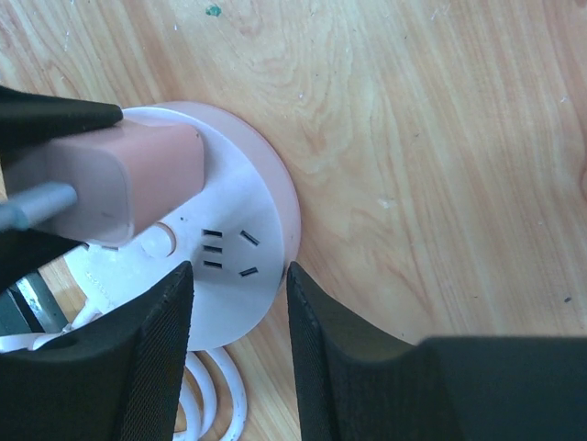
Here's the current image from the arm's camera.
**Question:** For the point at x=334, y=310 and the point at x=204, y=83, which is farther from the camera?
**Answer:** point at x=204, y=83

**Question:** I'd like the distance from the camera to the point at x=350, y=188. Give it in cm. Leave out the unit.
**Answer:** 15.7

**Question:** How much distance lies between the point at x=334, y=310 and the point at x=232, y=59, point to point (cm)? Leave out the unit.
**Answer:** 10.4

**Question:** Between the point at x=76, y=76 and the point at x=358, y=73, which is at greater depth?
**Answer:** point at x=76, y=76

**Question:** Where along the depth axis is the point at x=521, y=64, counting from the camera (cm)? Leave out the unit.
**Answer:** 13.2

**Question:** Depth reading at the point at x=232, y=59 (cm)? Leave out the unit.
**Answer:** 15.0

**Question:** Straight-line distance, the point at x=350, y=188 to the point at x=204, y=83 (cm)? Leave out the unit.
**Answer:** 7.2

